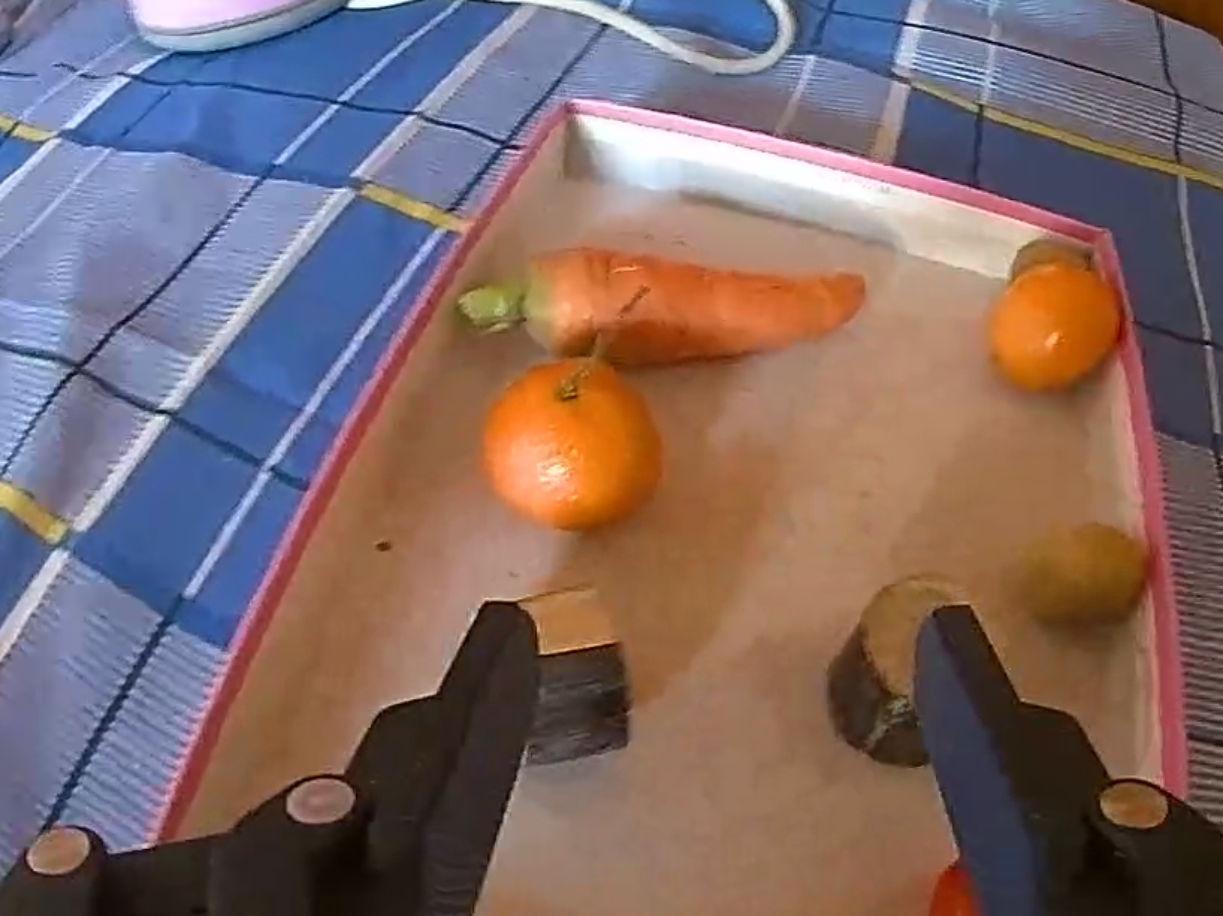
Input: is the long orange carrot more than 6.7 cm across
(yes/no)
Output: No
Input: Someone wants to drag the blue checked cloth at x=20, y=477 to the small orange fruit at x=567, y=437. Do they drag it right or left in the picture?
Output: Right
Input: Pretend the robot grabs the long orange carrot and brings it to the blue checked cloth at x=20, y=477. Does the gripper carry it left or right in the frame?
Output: Left
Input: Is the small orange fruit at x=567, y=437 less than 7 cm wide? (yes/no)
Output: Yes
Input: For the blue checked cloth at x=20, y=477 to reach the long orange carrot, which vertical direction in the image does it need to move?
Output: Up
